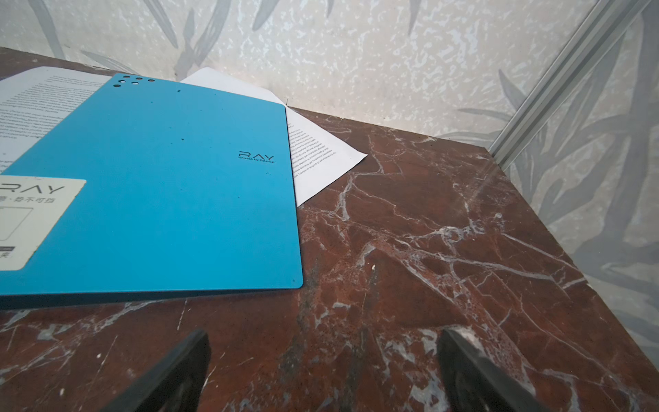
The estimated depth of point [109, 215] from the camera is 7.1 in.
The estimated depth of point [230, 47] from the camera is 14.9 in.
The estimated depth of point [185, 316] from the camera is 6.3 in.
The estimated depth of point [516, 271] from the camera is 9.5 in.
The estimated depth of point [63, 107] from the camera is 11.5 in.
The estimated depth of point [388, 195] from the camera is 11.3 in.
